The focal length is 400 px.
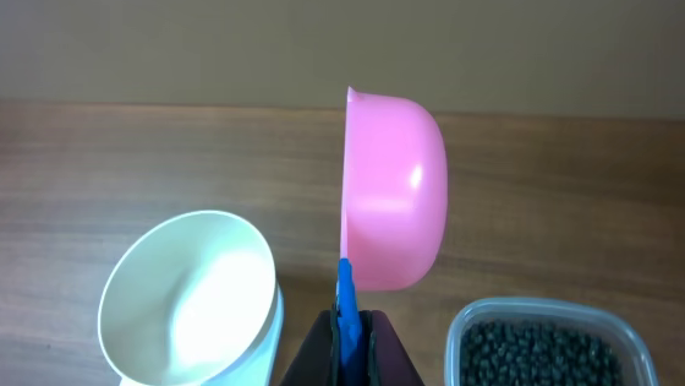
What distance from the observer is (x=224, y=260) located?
443mm

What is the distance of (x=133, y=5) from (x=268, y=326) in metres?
0.43

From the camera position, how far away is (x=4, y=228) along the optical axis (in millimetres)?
571

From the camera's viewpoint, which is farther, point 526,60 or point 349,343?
point 526,60

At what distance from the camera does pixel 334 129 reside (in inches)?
23.06

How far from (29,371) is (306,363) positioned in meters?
0.55

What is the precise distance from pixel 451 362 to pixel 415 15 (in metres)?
0.37

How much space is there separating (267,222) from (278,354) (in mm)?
164

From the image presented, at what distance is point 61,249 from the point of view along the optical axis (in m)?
0.54

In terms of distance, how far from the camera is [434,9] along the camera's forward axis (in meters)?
0.44

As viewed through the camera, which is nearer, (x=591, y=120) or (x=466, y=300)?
(x=466, y=300)

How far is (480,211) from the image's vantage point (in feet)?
1.59

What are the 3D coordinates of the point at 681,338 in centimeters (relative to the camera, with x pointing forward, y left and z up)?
(38.3, -33.7, -14.4)

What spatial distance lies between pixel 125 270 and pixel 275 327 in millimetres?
160

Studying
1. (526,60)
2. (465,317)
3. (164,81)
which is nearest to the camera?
(465,317)

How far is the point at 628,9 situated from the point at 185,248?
534 millimetres

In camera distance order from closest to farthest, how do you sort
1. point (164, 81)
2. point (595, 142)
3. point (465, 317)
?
point (465, 317)
point (595, 142)
point (164, 81)

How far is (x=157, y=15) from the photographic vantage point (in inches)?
20.12

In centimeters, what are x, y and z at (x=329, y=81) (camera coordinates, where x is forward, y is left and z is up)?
(55.9, 1.8, 15.8)

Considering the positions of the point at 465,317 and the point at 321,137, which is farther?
the point at 321,137

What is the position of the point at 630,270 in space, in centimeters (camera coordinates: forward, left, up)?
(42.3, -31.5, -8.4)

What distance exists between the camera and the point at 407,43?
48.4cm

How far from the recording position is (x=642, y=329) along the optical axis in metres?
0.39
